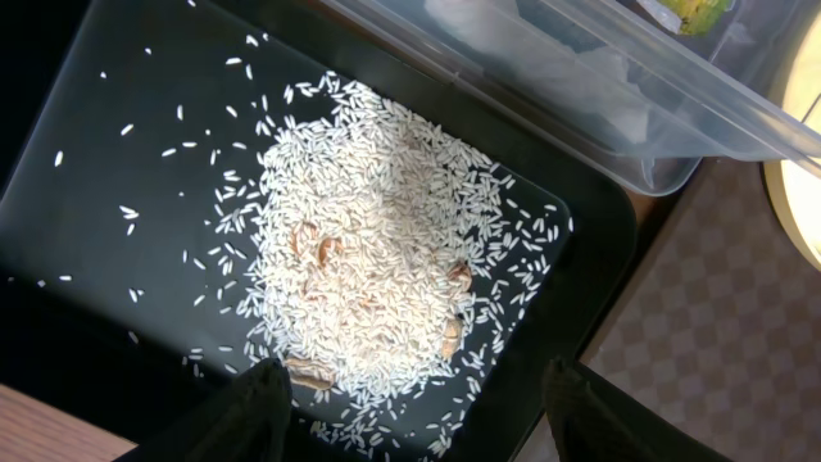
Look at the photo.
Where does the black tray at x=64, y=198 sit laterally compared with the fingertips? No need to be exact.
164mm to the left
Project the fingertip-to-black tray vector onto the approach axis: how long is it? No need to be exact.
110mm
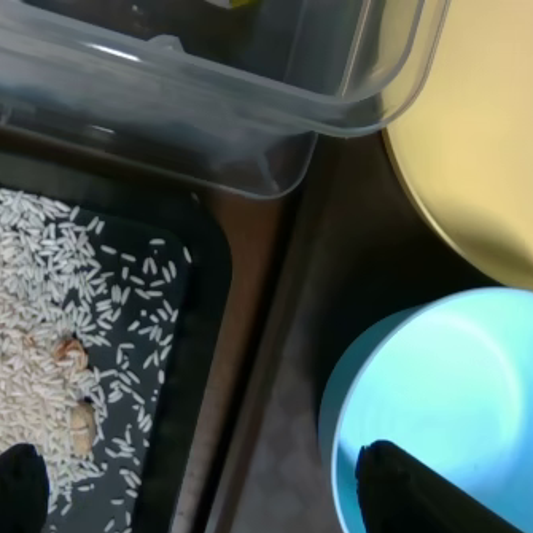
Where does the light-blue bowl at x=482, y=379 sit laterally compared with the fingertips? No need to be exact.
126mm to the right
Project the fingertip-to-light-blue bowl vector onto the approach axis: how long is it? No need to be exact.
115mm
